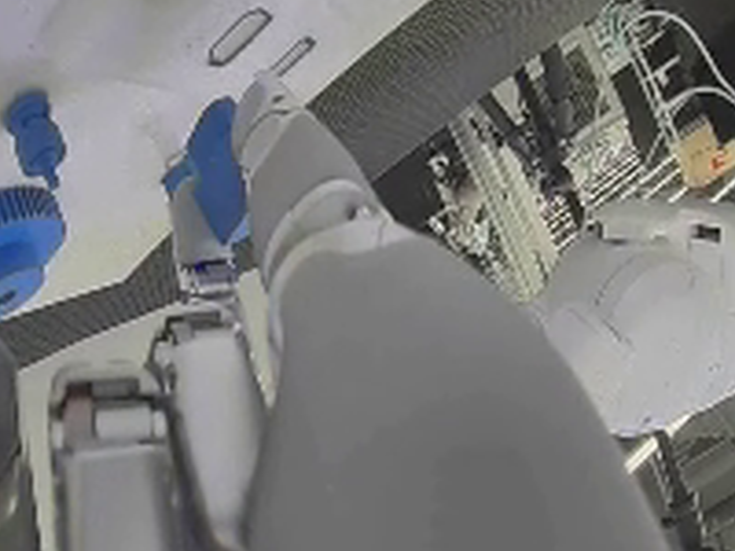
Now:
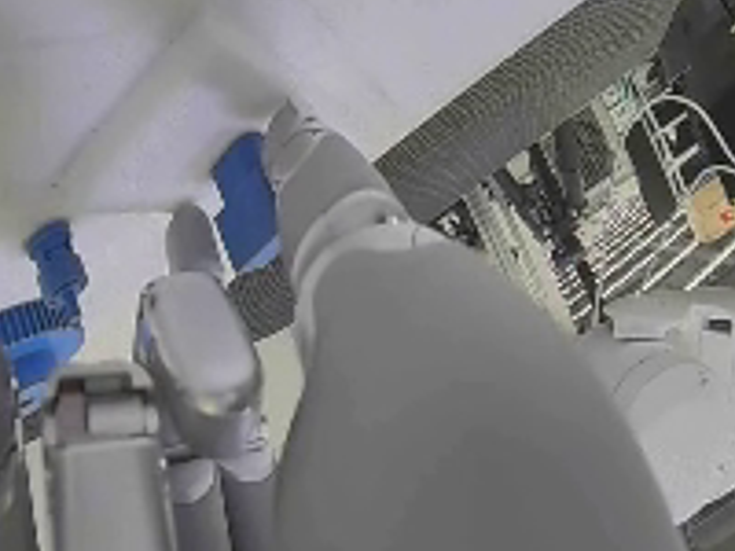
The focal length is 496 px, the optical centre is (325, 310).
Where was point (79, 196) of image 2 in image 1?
[56, 61]
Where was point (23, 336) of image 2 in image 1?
[2, 222]
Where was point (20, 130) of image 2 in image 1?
out of view
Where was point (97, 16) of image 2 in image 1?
out of view
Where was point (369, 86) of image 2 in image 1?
out of view
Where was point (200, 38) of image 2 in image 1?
out of view
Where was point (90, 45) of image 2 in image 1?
out of view
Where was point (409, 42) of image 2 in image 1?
out of view
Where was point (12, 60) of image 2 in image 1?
out of view
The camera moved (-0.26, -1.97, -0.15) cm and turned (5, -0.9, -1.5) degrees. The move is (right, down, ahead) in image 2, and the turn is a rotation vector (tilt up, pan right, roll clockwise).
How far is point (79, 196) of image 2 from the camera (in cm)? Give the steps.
Match in image 1: (56, 61)
Lens distortion: too large to triangulate
Depth ≈ 12.3 cm
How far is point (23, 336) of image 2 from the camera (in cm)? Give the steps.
Match in image 1: (2, 222)
Lens distortion: too large to triangulate
Depth ≈ 15.0 cm
